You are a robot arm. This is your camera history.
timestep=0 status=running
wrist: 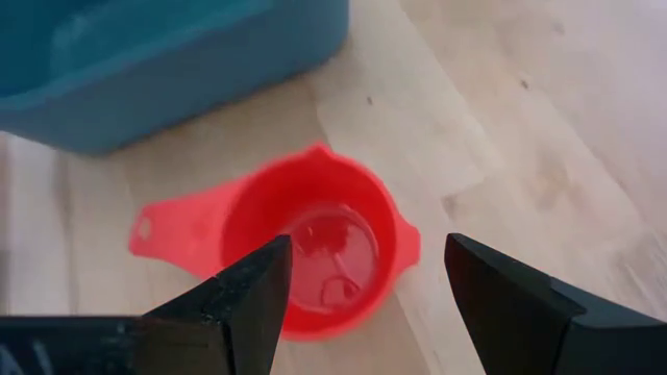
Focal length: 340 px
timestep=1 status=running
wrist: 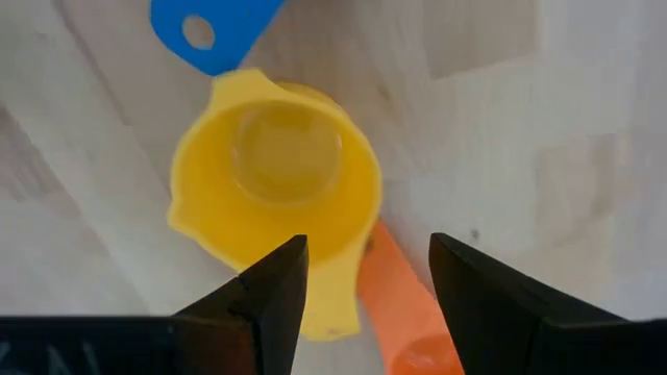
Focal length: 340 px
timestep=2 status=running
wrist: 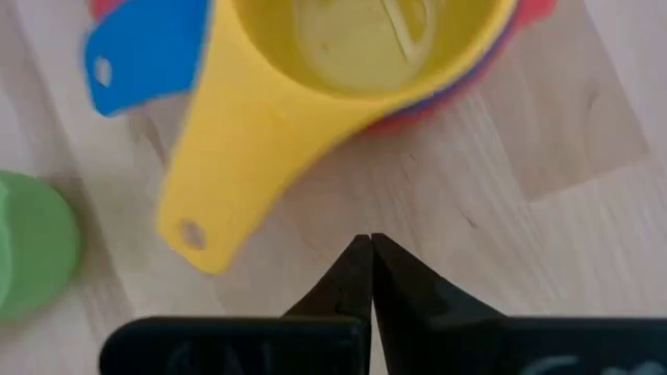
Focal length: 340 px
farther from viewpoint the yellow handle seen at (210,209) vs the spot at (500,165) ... the spot at (500,165)
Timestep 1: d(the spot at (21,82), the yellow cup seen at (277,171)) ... 11 centimeters
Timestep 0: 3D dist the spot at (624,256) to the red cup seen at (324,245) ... 16 centimeters
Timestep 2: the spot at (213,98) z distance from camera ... 9 centimeters
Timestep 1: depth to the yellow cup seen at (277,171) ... 17 centimeters
